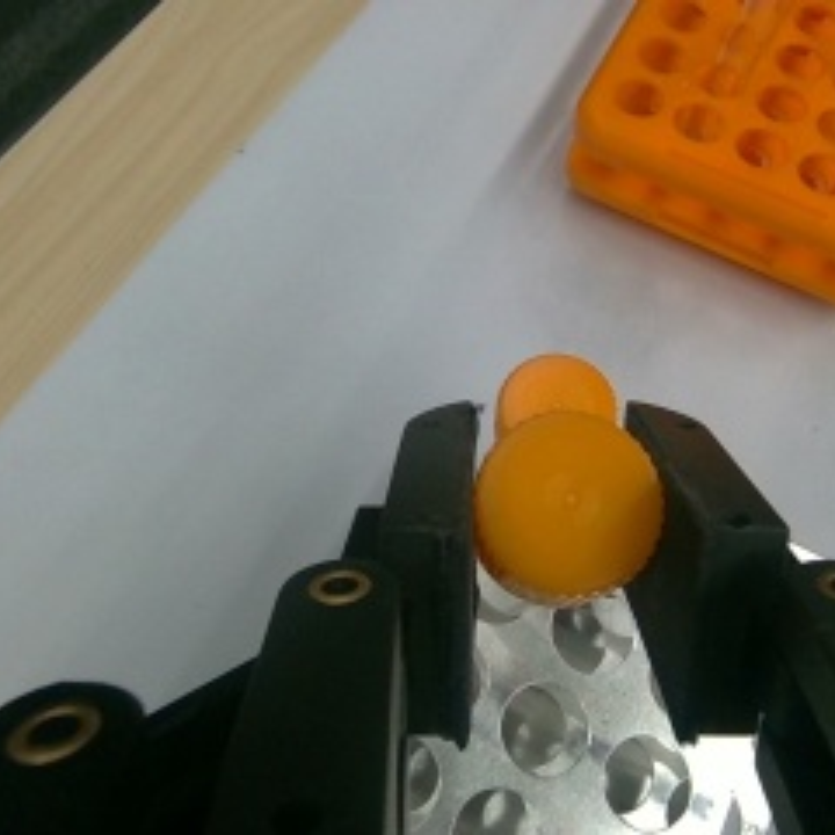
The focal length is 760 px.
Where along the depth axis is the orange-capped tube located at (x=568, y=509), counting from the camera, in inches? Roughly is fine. The camera is 3 inches from the orange-capped tube located at (x=568, y=509).
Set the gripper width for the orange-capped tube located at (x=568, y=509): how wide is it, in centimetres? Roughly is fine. Close to 2 centimetres.
